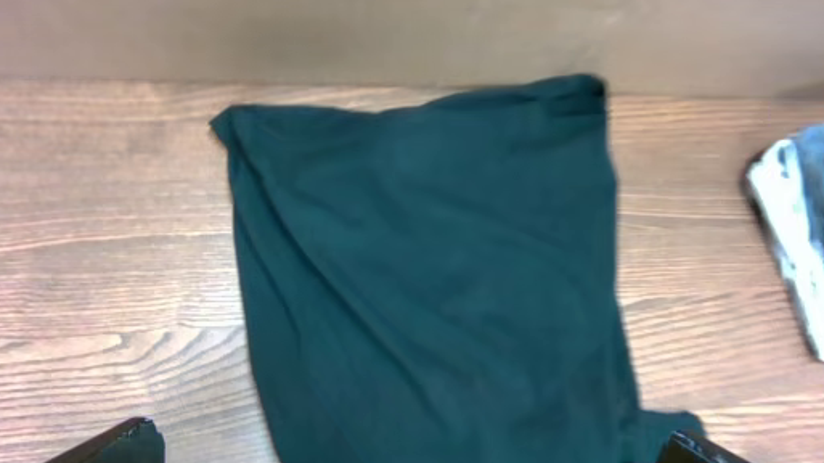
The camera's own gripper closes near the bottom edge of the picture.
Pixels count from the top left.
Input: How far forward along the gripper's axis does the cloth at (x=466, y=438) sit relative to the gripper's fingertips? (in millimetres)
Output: 296 mm
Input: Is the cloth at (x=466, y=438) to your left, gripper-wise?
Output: no
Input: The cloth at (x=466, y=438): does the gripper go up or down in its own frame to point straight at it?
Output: down
